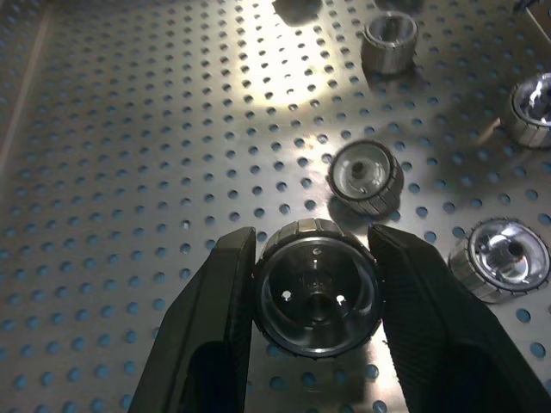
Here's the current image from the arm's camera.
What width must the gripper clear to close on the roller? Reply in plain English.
I'd estimate 33mm.
